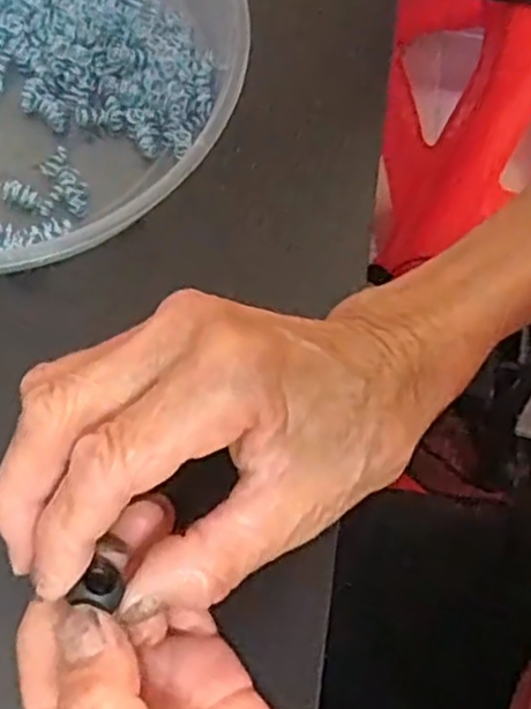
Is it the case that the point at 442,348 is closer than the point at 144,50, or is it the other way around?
the point at 442,348

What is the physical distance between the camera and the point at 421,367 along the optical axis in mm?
255

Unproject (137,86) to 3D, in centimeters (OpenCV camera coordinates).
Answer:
(-5.8, -12.3, 35.6)

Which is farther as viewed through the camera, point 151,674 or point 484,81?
point 484,81

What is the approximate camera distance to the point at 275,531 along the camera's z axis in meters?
0.229

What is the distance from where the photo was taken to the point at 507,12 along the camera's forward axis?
0.832 metres

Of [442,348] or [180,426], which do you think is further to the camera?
[442,348]

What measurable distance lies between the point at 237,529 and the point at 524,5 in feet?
2.495

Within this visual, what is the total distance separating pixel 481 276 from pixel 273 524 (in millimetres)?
111

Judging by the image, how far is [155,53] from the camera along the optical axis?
36.2 centimetres

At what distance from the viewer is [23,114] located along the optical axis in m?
0.354

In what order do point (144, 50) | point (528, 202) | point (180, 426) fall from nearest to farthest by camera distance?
point (180, 426)
point (528, 202)
point (144, 50)

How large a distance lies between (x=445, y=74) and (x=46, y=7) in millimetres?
1139

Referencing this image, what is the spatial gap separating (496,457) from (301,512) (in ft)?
2.289

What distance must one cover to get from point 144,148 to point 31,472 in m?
0.182

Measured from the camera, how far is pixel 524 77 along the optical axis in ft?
2.949

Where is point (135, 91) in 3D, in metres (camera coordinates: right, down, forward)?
(-0.059, -0.120, 0.355)

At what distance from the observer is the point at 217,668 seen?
25.9cm

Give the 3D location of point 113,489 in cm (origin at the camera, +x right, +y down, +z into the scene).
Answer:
(-4.0, 3.4, 20.8)

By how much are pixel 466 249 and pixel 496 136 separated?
743 mm

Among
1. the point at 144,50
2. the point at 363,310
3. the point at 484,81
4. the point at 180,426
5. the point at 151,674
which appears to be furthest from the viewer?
the point at 484,81

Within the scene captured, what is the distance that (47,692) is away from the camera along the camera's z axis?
0.741 feet

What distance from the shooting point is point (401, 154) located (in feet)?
3.584
